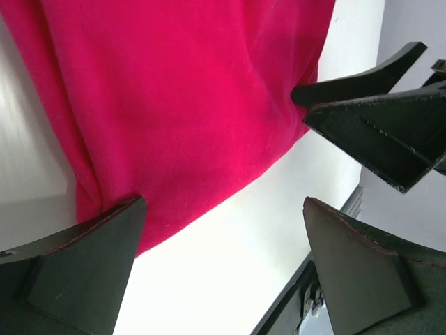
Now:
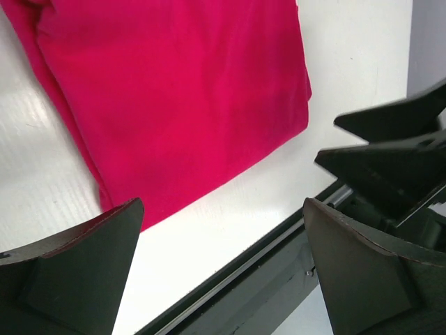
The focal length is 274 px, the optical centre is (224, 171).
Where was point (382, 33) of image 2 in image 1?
hidden
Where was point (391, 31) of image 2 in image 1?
hidden
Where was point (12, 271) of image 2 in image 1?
on the gripper
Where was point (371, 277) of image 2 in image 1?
on the gripper
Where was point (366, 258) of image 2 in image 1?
on the gripper
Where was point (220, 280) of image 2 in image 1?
out of view
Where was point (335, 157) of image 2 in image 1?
moved
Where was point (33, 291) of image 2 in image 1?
on the gripper
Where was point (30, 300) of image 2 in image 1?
on the gripper
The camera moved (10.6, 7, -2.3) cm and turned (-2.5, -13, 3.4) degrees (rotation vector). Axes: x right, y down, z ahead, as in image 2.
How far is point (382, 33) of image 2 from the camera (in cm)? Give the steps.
In image 1: hidden, so can't triangulate
Depth by eye ≈ 46.3 cm
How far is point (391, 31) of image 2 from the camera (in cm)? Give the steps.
In image 1: hidden, so can't triangulate
Depth by eye ≈ 48.4 cm
